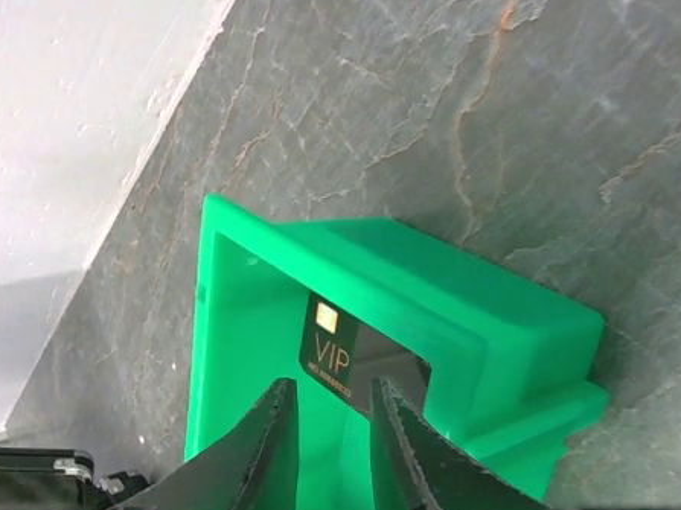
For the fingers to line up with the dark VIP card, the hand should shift 0.2 inches to the right.
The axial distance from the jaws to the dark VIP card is 2.2 inches.
